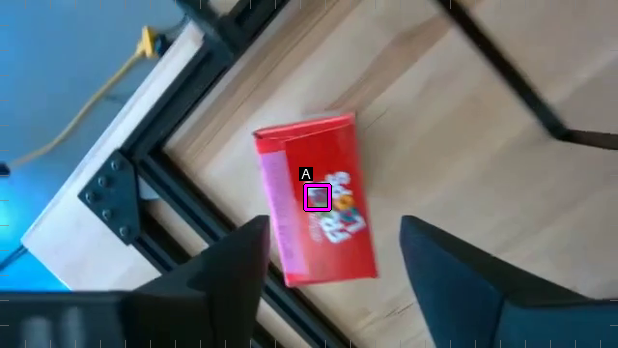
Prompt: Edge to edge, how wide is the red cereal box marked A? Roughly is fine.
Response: Best guess: 38 millimeters.

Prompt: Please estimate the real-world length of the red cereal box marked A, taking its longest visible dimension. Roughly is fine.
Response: My estimate is 67 millimeters.

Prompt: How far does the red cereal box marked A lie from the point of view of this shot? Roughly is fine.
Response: It's about 122 millimeters away.

